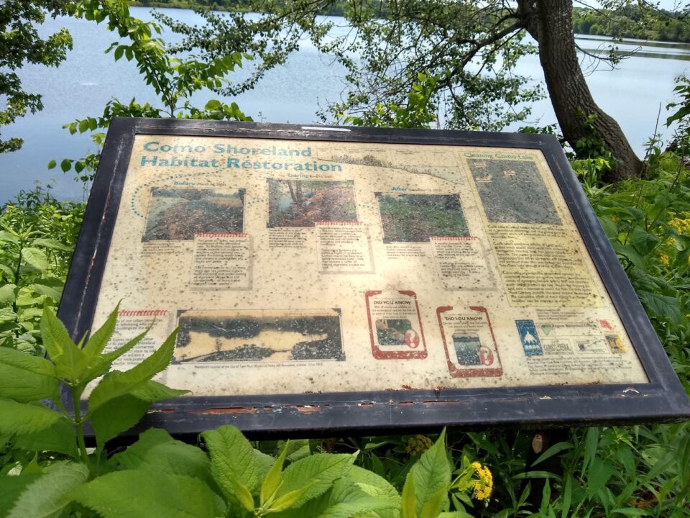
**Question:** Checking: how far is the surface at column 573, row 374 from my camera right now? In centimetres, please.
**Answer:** That's 123.4 cm.

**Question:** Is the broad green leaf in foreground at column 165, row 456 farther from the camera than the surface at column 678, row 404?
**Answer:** No

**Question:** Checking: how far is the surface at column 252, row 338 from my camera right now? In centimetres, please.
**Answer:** Approximately 120.0 cm.

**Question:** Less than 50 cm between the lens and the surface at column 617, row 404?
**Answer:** No

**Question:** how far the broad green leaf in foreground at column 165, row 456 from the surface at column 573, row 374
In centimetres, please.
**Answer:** Estimated: 66.5 cm.

